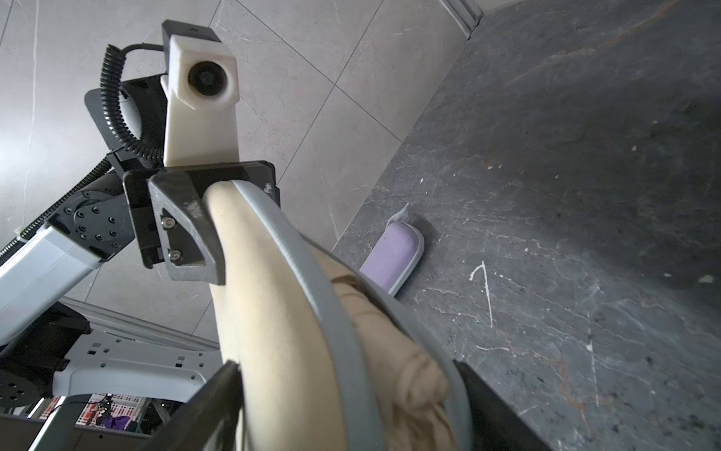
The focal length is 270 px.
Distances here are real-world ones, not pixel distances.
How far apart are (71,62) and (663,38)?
0.840 m

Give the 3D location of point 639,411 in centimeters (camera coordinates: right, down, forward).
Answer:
(17.9, 11.1, 18.2)

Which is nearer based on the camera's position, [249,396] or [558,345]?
[249,396]

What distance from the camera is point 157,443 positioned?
0.060 meters

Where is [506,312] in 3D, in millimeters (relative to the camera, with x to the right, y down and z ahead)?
(143, 80, 271)

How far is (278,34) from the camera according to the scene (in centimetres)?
52.6

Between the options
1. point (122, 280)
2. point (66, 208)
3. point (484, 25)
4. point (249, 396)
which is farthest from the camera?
point (122, 280)

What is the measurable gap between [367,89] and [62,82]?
1.914 ft

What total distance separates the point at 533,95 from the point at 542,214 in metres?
0.169

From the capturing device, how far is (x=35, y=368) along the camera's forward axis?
1.046 ft

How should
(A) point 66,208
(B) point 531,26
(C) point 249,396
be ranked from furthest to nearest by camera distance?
(B) point 531,26 → (A) point 66,208 → (C) point 249,396

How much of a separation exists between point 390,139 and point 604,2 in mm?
401

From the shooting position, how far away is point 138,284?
0.629m

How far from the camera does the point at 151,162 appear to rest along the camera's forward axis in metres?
0.190

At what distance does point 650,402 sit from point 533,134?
257 mm

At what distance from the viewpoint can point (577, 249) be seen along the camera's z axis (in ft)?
0.806

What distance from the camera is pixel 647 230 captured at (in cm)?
21.4

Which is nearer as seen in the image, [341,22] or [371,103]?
[341,22]

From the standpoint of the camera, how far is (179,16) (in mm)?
477

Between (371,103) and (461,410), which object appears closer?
(461,410)

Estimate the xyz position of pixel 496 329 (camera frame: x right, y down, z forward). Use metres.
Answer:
(0.133, 0.096, 0.272)

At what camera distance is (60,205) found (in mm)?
218

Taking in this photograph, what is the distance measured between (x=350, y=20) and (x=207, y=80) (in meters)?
0.511
